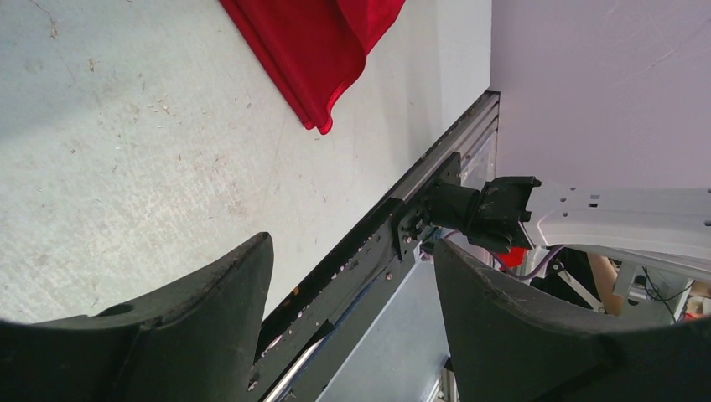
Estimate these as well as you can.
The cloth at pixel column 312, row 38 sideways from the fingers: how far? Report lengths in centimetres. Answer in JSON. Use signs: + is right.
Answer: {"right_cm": -3.2}
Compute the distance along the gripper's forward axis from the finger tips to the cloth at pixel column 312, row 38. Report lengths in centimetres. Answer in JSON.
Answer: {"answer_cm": 18.5}
